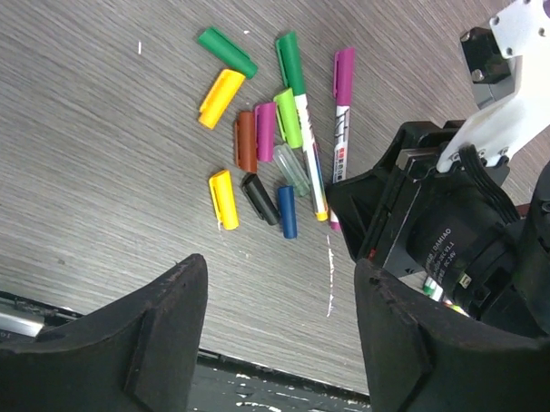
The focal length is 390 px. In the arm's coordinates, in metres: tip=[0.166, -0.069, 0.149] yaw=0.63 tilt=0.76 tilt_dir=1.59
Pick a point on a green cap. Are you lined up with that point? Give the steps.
Green cap: pixel (212, 38)
Going straight down, the gripper lands at: (183, 197)
Error right in the picture ≈ 0.021 m
Error up in the picture ≈ 0.101 m
Picture right, in the arm's axes = (cos(yaw), sin(yaw)) = (cos(0.63), sin(0.63)) = (0.808, 0.589)
Picture up, in the arm's axes = (-sin(yaw), cos(yaw)) = (-0.589, 0.808)
Move = error right × picture right + error up × picture up = 0.021 × (0.808, 0.589) + 0.101 × (-0.589, 0.808) = (-0.043, 0.094) m
Goal = tip + move = (0.166, -0.069) + (-0.043, 0.094) = (0.123, 0.025) m
Length of the move = √((-0.043)² + 0.094²) = 0.103 m
Lined up (within 0.02 m)? 0.103 ≥ 0.02, so no
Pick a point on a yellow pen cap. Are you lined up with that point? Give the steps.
Yellow pen cap: pixel (228, 82)
Going straight down, the gripper lands at: (183, 197)
Error right in the picture ≈ 0.030 m
Error up in the picture ≈ 0.076 m
Picture right, in the arm's axes = (cos(yaw), sin(yaw)) = (cos(0.63), sin(0.63)) = (0.808, 0.589)
Picture up, in the arm's axes = (-sin(yaw), cos(yaw)) = (-0.589, 0.808)
Move = error right × picture right + error up × picture up = 0.030 × (0.808, 0.589) + 0.076 × (-0.589, 0.808) = (-0.021, 0.079) m
Goal = tip + move = (0.166, -0.069) + (-0.021, 0.079) = (0.145, 0.010) m
Length of the move = √((-0.021)² + 0.079²) = 0.082 m
Lined up (within 0.02 m)? 0.082 ≥ 0.02, so no
